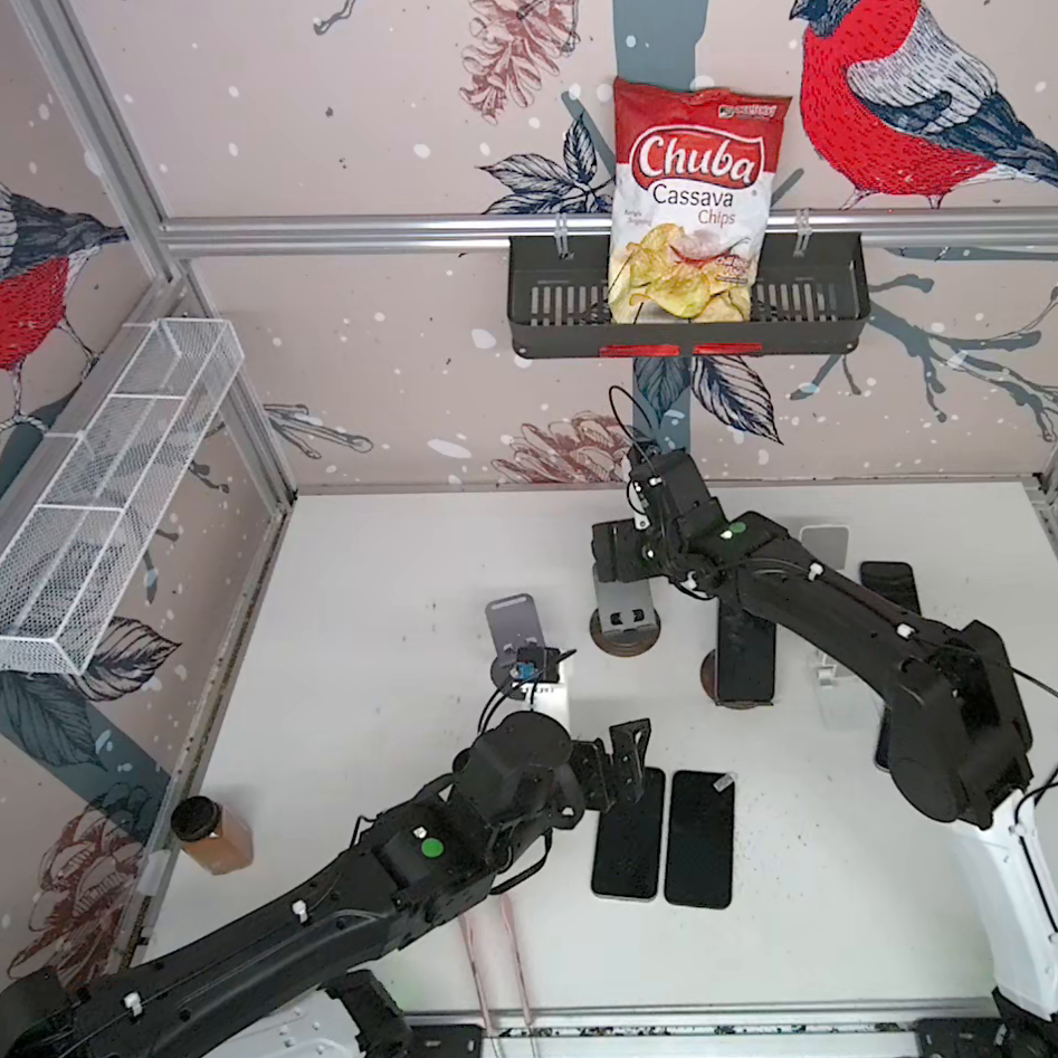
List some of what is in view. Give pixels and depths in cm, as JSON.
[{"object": "black phone on grey stand", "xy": [699, 856], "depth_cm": 87.7}, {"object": "pink chopstick", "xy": [506, 902], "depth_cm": 83.1}, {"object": "red Chuba cassava chips bag", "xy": [685, 241], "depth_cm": 87.4}]
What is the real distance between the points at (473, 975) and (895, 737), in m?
0.496
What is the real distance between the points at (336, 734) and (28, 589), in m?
0.368
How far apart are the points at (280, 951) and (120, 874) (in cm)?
54.5
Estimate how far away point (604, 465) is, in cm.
126.0
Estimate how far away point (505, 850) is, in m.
0.614
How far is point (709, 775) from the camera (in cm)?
92.8
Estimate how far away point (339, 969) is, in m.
0.519
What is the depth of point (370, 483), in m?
1.276
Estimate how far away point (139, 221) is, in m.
0.915
